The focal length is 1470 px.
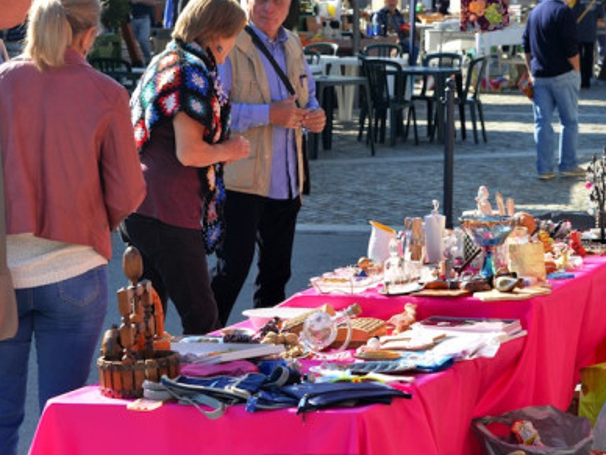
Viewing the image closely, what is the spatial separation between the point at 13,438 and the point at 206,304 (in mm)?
1135

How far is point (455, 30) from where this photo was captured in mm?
23819

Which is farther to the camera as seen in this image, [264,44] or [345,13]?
[345,13]

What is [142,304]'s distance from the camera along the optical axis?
3.89 meters

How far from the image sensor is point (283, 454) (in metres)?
3.68

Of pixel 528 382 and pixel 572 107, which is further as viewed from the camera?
pixel 572 107

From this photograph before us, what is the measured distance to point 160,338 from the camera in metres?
3.98

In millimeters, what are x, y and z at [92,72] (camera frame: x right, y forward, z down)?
(-593, 4139, -436)

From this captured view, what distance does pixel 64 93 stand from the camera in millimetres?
4057

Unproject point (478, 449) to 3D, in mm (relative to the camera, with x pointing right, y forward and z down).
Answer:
(524, 4409, 662)

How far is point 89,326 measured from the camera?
4210mm

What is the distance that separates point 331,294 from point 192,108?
0.79 metres

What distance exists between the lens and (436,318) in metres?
4.85

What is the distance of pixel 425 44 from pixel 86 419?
21.1 meters

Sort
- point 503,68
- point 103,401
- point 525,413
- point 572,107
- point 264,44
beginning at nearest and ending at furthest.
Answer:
point 103,401 < point 525,413 < point 264,44 < point 572,107 < point 503,68

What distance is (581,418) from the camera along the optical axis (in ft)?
15.4

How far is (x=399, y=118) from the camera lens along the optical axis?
1603cm

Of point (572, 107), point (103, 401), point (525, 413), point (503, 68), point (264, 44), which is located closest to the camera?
point (103, 401)

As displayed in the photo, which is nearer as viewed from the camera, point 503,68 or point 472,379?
point 472,379

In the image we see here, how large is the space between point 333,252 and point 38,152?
5814 mm

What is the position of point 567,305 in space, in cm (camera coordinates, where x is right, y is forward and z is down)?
(93, 516, 27)

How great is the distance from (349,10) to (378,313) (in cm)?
2220

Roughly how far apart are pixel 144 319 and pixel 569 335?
75.7 inches
